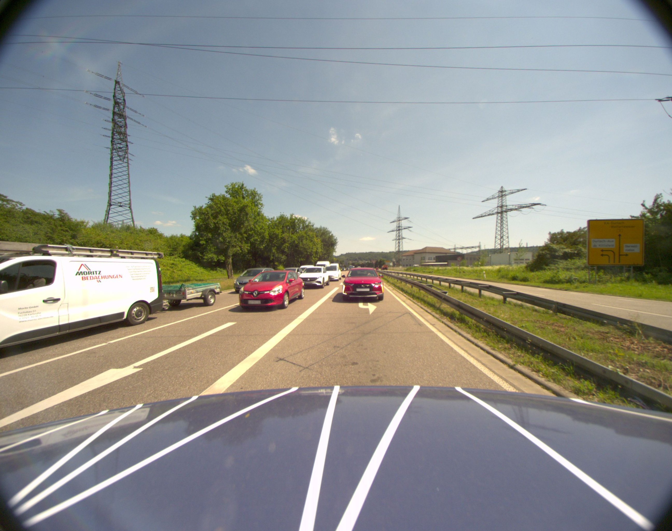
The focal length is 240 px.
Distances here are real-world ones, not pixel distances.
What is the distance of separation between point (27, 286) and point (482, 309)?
38.9ft

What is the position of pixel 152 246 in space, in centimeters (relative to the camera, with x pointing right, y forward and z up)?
(-2112, 2698, 250)

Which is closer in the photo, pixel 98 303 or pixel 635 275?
pixel 98 303

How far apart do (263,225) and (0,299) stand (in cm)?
3197

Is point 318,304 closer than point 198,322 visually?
No

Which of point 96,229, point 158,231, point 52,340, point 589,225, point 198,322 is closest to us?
point 52,340

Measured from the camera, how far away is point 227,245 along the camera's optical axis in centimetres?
2004

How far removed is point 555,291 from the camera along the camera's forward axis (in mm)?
18160

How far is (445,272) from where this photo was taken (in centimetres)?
4807

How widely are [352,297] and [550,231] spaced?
40076 millimetres

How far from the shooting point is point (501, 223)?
6512 centimetres

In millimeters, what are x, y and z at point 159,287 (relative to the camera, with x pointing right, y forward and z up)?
(-5491, 7272, -589)

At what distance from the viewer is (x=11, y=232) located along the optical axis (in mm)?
12834

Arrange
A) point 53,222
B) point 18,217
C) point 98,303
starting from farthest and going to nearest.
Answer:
point 53,222 → point 18,217 → point 98,303

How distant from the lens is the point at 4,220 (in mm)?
13596

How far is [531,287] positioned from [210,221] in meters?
28.4

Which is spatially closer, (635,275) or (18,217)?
(18,217)

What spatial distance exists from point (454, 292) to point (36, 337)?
15.1 m

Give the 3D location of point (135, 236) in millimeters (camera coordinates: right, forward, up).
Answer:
(-22702, 26549, 3568)

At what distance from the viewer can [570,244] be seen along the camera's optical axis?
32.9 metres

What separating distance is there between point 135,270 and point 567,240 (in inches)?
1779

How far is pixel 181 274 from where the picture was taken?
25.0m

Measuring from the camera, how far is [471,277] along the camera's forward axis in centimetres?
3403
